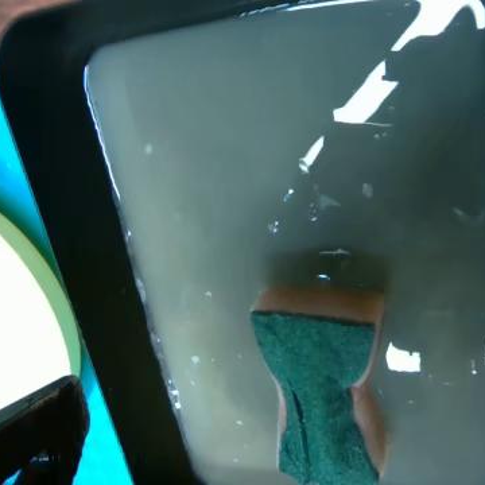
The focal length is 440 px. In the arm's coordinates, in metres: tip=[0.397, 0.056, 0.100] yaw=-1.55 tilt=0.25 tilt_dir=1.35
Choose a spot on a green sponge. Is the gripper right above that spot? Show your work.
Green sponge: pixel (317, 348)
Spot straight below the gripper: (353, 237)
Offset right in the picture ≈ -0.009 m
Offset up in the picture ≈ -0.040 m
Picture right, in the arm's axes = (cos(yaw), sin(yaw)) = (cos(-1.55), sin(-1.55)) = (0.021, -1.000)
Picture up, in the arm's axes = (-sin(yaw), cos(yaw)) = (1.000, 0.021)
Move = offset right × picture right + offset up × picture up = -0.009 × (0.021, -1.000) + (-0.040) × (1.000, 0.021) = (-0.040, 0.008) m
Target = tip + move = (0.397, 0.056) + (-0.040, 0.008) = (0.357, 0.064) m
Length of the move = √((-0.040)² + 0.008²) = 0.041 m
Lined up (within 0.02 m)? 0.041 ≥ 0.02, so no
